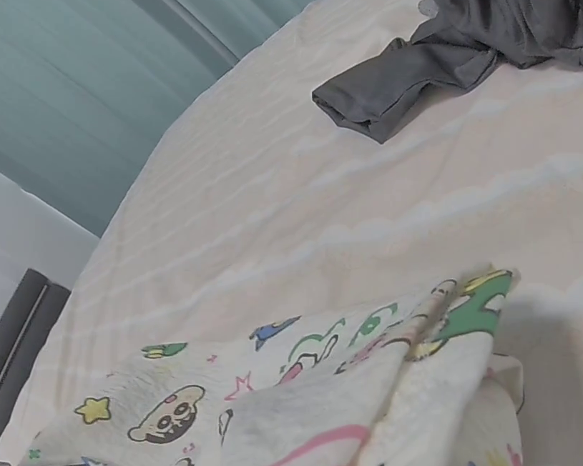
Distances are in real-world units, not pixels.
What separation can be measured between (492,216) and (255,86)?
0.72 m

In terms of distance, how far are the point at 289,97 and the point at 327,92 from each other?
202mm

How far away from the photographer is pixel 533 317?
0.450 ft

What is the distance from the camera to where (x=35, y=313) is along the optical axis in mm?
1938

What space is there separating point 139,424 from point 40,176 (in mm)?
2484

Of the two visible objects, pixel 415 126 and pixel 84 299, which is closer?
pixel 415 126

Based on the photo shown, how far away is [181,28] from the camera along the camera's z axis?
1463 millimetres

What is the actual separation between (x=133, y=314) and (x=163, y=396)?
293 mm

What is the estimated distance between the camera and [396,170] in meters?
0.26

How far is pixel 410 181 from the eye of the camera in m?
0.24

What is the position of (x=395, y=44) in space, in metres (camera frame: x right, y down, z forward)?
(0.101, -0.189, 0.358)

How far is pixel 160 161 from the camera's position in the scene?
109.2 cm

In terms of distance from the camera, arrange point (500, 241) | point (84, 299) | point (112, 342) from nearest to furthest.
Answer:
point (500, 241) < point (112, 342) < point (84, 299)

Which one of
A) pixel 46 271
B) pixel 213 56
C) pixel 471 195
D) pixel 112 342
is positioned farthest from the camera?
pixel 46 271

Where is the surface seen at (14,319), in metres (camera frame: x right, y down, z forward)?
(-1.667, 0.433, 1.840)

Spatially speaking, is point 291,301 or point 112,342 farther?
point 112,342

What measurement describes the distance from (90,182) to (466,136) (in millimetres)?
2347

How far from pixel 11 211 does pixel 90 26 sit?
52.77 inches

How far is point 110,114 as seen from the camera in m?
1.80

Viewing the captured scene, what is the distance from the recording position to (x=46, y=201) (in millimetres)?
2262

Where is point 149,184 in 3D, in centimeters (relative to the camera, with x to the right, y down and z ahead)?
(-38.8, -14.4, 100.1)

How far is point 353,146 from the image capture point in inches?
12.81
